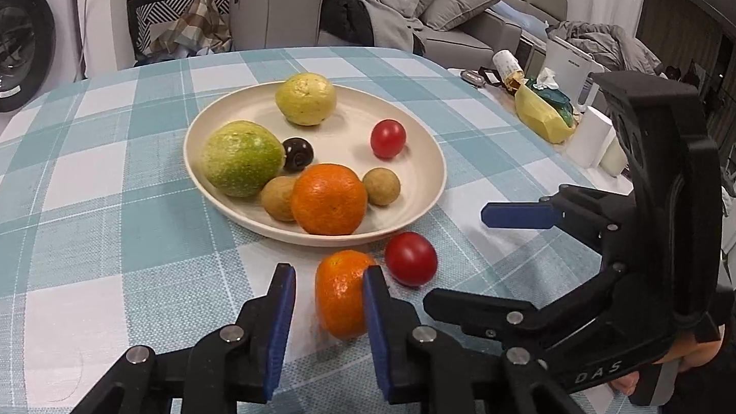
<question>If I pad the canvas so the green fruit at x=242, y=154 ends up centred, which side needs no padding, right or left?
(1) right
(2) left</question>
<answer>(1)</answer>
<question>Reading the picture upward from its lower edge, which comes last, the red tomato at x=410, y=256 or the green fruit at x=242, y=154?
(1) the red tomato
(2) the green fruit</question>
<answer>(2)</answer>
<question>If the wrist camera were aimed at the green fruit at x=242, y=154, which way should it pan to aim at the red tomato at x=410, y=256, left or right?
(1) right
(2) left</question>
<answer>(1)</answer>
